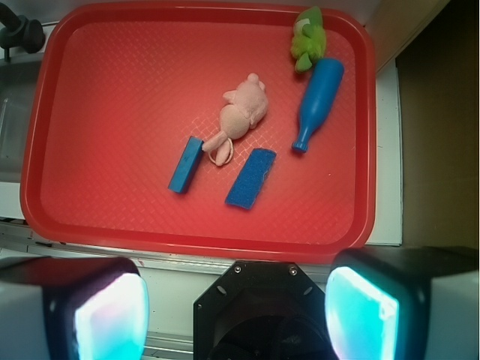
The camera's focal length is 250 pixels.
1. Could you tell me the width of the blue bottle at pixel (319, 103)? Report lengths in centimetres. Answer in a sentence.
The blue bottle at pixel (319, 103) is approximately 3.2 cm in width.
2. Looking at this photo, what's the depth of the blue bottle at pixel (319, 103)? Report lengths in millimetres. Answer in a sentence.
The z-distance from the camera to the blue bottle at pixel (319, 103) is 264 mm.
